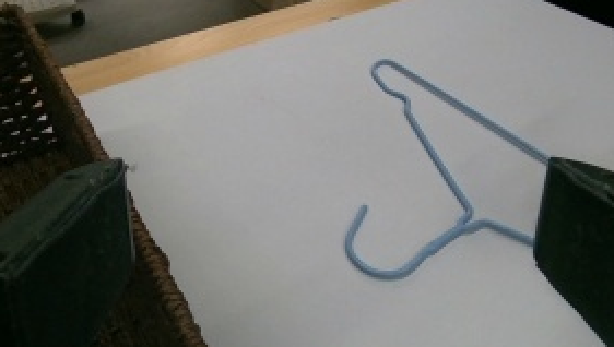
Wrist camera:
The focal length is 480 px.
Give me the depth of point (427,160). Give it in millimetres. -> 388
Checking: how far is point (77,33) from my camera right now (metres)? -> 1.678
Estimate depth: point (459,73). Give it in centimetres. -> 49.0
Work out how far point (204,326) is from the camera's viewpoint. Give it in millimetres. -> 272
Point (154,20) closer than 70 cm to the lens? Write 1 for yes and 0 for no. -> 0
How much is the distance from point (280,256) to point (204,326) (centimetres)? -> 6.6
